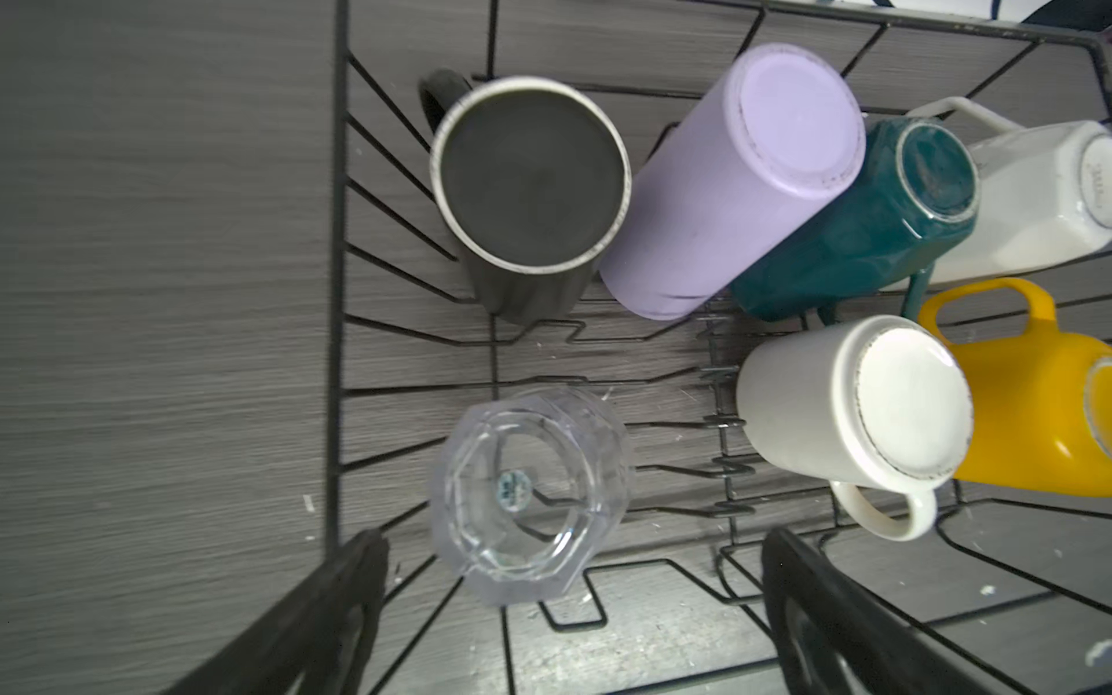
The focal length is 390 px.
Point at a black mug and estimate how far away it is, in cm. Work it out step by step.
Pixel: (530, 163)
Edges: (437, 204), (630, 177)
Size in pixels = √((630 - 437)² + (204 - 177)²) = 195 px
True size ≈ 7.8 cm
Depth = focal length · true size / size in pixels = 390 · 7.8 / 195 = 15.6 cm
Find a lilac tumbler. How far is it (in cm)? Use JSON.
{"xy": [762, 155], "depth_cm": 13.6}
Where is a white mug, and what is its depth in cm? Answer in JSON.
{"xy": [855, 401], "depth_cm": 18.2}
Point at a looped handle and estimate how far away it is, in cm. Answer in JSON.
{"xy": [897, 529], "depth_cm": 21.0}
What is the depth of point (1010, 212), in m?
0.208
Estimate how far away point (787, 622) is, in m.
0.083
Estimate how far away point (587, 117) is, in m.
0.162
